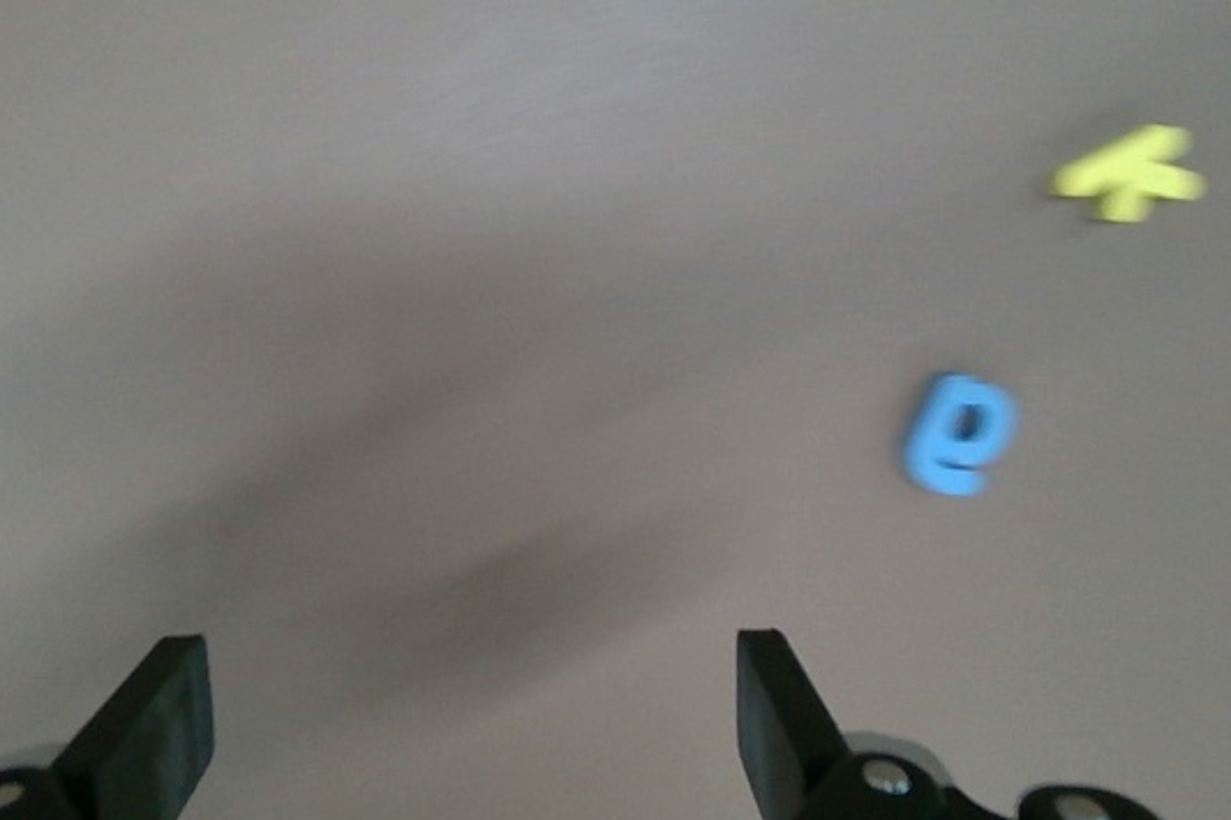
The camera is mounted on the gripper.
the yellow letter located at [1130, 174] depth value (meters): 0.247
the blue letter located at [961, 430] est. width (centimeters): 2.5
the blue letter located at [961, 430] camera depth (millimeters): 253
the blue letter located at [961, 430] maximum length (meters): 0.035
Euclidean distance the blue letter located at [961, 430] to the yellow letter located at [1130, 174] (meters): 0.085
